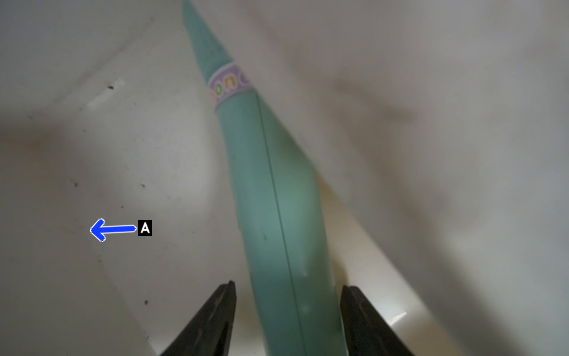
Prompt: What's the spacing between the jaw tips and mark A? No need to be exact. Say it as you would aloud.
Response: eleven centimetres

